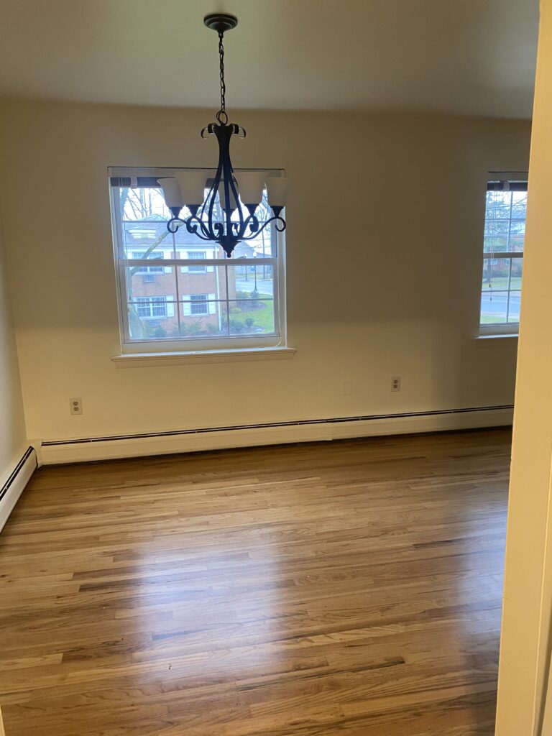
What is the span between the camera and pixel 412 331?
12.9 ft

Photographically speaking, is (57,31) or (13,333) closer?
(57,31)

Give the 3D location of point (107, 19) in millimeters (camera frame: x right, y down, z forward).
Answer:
(-684, -1413, 2033)

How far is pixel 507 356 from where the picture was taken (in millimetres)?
4094

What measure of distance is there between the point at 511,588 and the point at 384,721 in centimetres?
86

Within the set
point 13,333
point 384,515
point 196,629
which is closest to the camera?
point 196,629

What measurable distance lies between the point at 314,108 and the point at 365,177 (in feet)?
1.99

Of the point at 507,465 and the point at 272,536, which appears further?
the point at 507,465

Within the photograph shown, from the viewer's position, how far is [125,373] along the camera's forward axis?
353 cm

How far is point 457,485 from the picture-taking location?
3133 mm

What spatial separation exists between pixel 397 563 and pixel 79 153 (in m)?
3.08

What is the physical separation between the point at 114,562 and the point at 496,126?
3.92m

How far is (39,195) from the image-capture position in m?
3.23

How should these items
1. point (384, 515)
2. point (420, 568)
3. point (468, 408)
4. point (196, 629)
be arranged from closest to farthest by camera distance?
1. point (196, 629)
2. point (420, 568)
3. point (384, 515)
4. point (468, 408)

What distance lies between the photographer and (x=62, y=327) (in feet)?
11.1

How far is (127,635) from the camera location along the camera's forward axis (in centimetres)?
190

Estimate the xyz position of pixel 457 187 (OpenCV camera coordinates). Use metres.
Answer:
(1.38, -1.37, 3.80)

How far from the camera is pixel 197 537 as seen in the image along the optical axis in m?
2.58

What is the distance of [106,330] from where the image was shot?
3.47m

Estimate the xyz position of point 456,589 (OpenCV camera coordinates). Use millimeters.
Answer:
(770, 945, 2143)

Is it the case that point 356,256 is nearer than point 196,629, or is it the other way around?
point 196,629

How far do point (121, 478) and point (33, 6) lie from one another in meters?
2.54

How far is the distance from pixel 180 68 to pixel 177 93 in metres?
0.41
